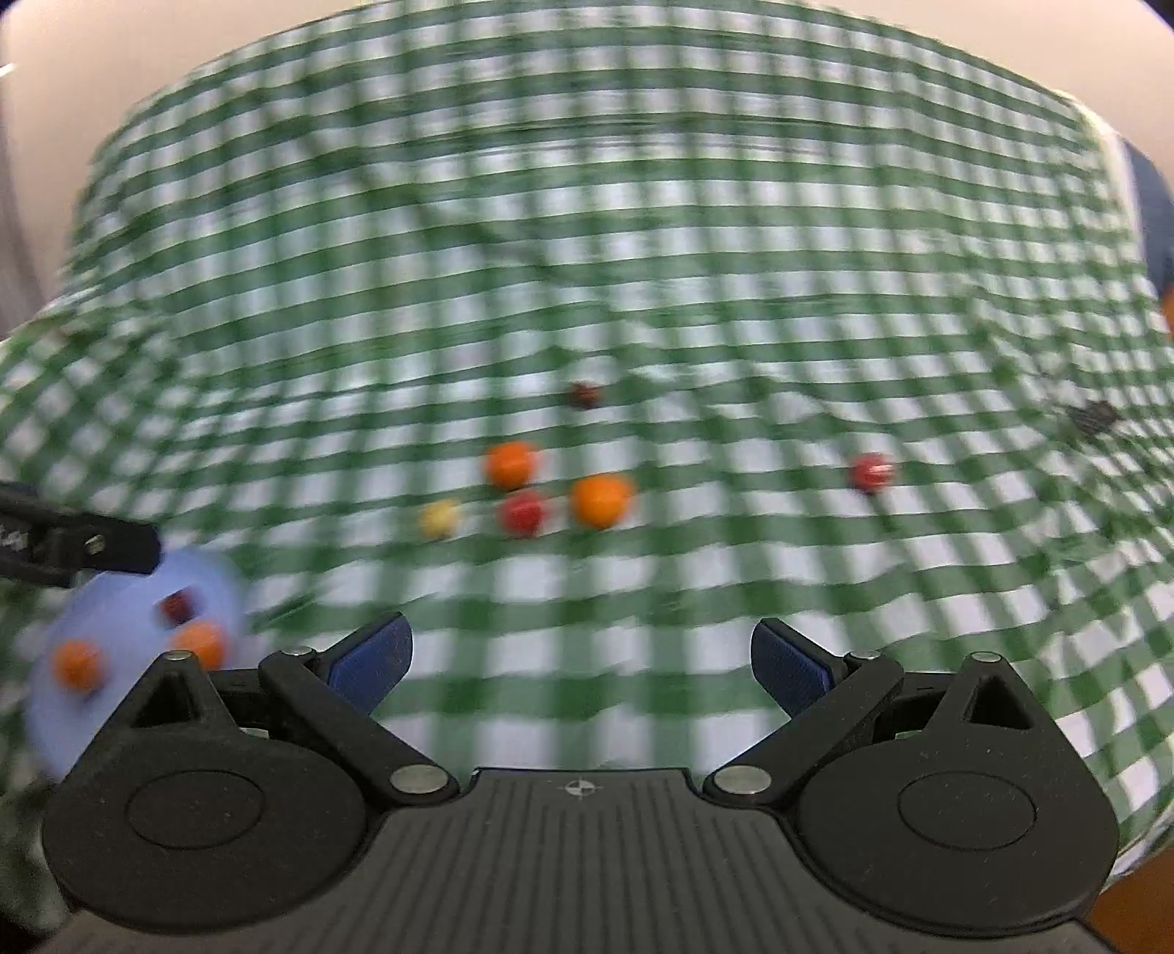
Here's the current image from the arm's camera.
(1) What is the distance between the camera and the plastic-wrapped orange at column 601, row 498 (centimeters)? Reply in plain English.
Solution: The distance between the lens and the plastic-wrapped orange at column 601, row 498 is 35.9 centimeters.
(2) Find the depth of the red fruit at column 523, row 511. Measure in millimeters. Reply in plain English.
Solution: From the lens, the red fruit at column 523, row 511 is about 352 millimeters away.
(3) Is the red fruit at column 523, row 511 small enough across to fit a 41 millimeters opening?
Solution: Yep.
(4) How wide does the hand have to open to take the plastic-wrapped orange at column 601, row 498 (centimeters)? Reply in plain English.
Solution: The true width of the plastic-wrapped orange at column 601, row 498 is 3.9 centimeters.
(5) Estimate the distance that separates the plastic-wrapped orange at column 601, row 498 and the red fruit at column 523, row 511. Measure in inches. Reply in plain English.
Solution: The straight-line distance between the plastic-wrapped orange at column 601, row 498 and the red fruit at column 523, row 511 is 2.0 inches.
